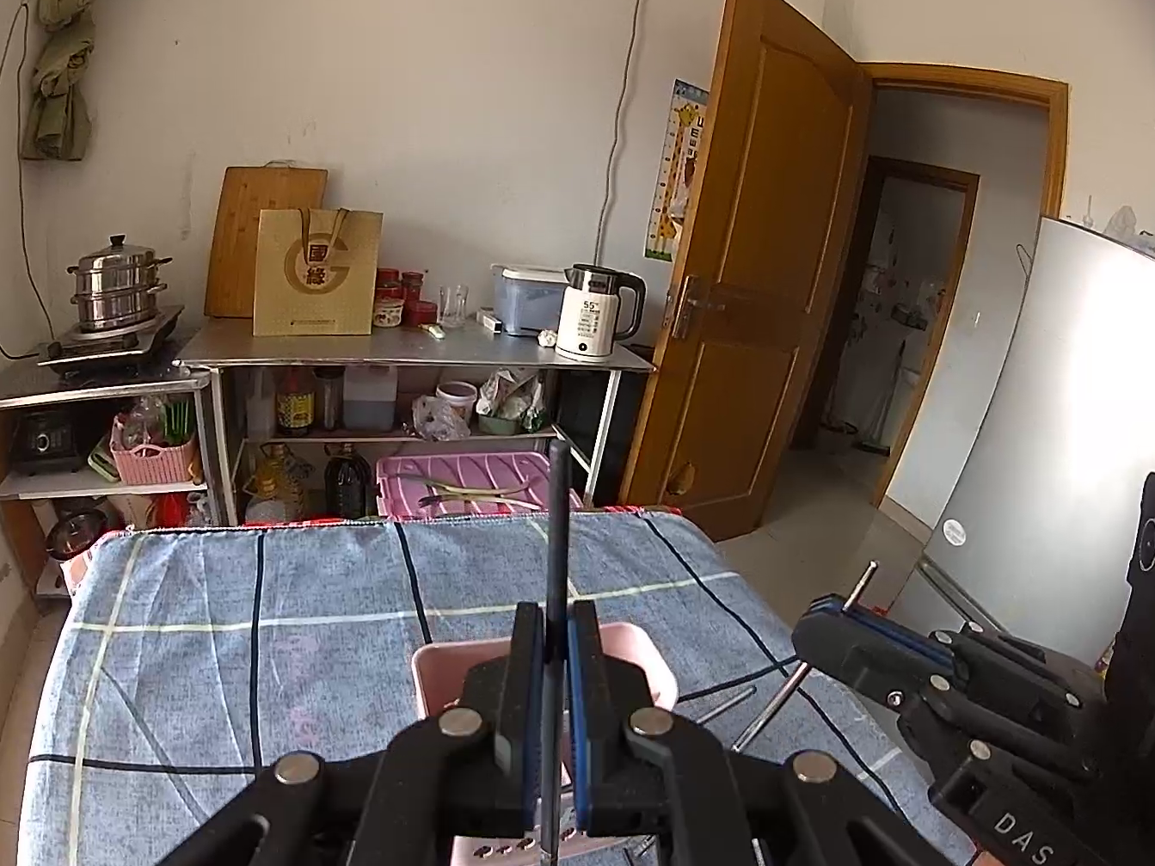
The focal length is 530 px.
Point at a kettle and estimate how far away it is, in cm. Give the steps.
Position in the image: (590, 310)
Endpoints: (594, 359), (607, 268)
Apparent size = sqrt((607 - 594)^2 + (359 - 268)^2) = 92 px
True size: about 23.2 cm
Depth = focal length * true size / apparent size = 530 * 23.2 / 92 = 133.7 cm
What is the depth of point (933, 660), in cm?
12.2
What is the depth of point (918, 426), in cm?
237.9
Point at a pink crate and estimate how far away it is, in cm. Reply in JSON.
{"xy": [403, 476], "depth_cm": 143.5}
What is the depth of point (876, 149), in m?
2.247
